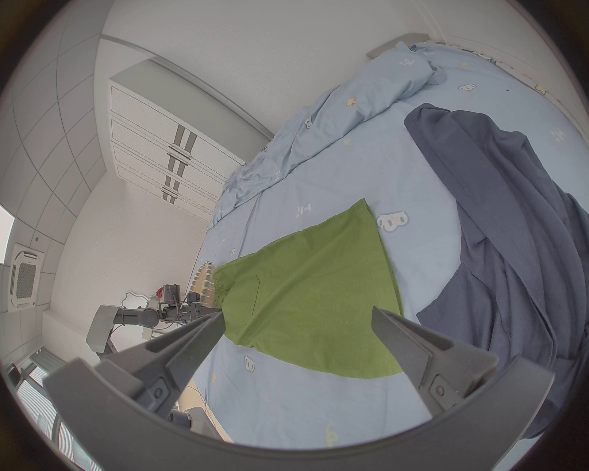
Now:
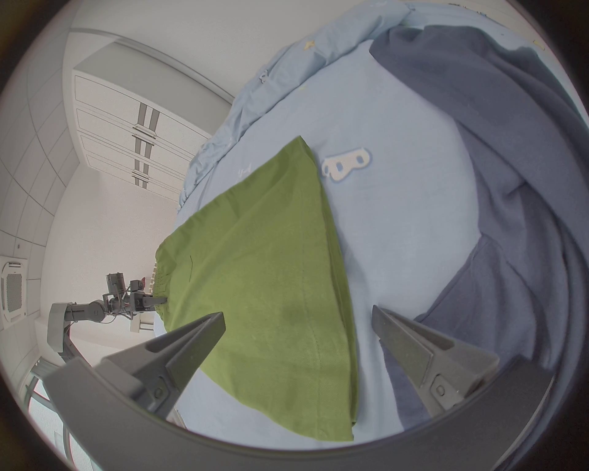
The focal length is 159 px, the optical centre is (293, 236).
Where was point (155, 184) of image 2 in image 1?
[183, 201]
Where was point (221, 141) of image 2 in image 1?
[267, 174]
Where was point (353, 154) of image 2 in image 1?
[397, 215]
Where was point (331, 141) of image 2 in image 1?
[382, 202]
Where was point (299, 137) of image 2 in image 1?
[363, 199]
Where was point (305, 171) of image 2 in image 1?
[367, 222]
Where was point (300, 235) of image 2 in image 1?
[369, 264]
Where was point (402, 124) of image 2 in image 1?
[428, 198]
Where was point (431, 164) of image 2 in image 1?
[441, 227]
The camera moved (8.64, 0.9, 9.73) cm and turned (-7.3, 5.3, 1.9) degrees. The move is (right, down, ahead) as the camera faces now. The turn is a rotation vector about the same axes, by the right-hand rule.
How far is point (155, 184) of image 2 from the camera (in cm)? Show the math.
Same point in image 1: (183, 201)
Lens distortion: too large to triangulate
Depth by eye ≈ 161.6 cm
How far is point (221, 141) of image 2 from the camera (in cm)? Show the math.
Same point in image 1: (267, 174)
Lens distortion: too large to triangulate
Depth by eye ≈ 50.5 cm
